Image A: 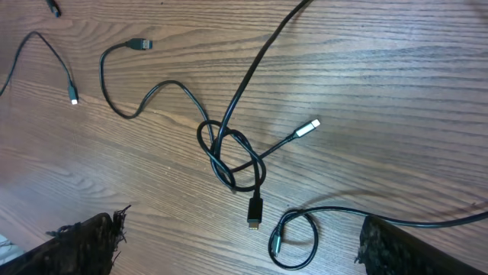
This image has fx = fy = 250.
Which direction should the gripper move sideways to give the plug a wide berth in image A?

Right

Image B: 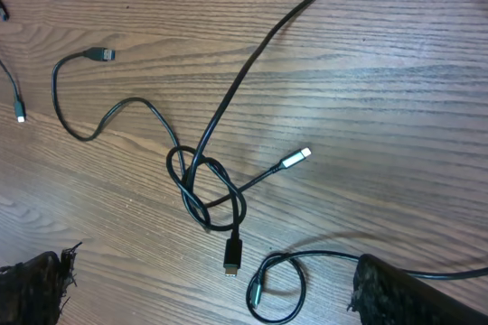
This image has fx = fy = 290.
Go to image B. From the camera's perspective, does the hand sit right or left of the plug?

Right

